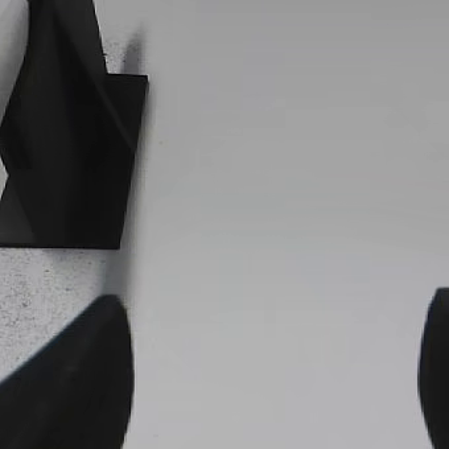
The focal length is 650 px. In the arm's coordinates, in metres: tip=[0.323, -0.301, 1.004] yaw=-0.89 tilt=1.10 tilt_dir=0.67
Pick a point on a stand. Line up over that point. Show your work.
Stand: at (61, 153)
Going straight down, the gripper lands: below the image
Error right in the image ≈ -0.120 m
Error up in the image ≈ 0.206 m
Image right, in the arm's axes = (cos(yaw), sin(yaw)) = (cos(-0.89), sin(-0.89)) = (0.629, -0.777)
Image up, in the arm's axes = (-sin(yaw), cos(yaw)) = (0.777, 0.629)
Move = error right × image right + error up × image up = -0.120 × (0.629, -0.777) + 0.206 × (0.777, 0.629) = (0.085, 0.223) m
Goal = tip + move = (0.323, -0.301) + (0.085, 0.223) = (0.408, -0.078) m
Length of the move = √(0.085² + 0.223²) = 0.239 m
Already lined up (within 0.02 m)? 0.239 ≥ 0.02, so no
